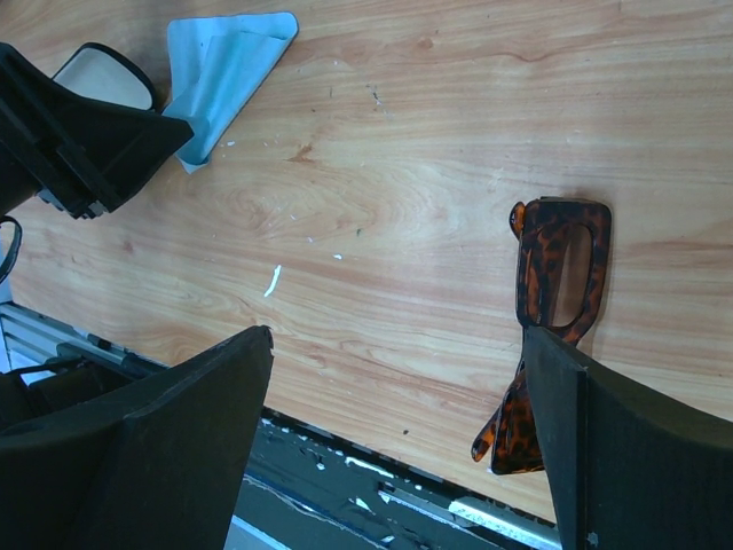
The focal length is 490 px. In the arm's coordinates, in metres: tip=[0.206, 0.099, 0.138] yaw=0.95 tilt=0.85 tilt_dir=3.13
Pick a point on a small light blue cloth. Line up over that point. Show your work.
Small light blue cloth: at (226, 50)
Where the gripper would land: (512, 281)
Gap right in the picture: about -0.222 m
Gap up in the picture: about 0.129 m
Picture right, in the arm's axes = (cos(yaw), sin(yaw)) = (cos(0.95), sin(0.95)) = (0.582, 0.813)
Picture up, in the arm's axes = (-sin(yaw), cos(yaw)) = (-0.813, 0.582)
Move = gap right * picture right + gap up * picture up = -0.222 * (0.582, 0.813) + 0.129 * (-0.813, 0.582) = (-0.234, -0.105) m
New position = tip + move = (0.206, 0.099) + (-0.234, -0.105) = (-0.028, -0.006) m
Length of the move = sqrt((-0.234)^2 + (-0.105)^2) = 0.256 m
Lined up before the move (within 0.02 m)? 0.256 >= 0.02, so no
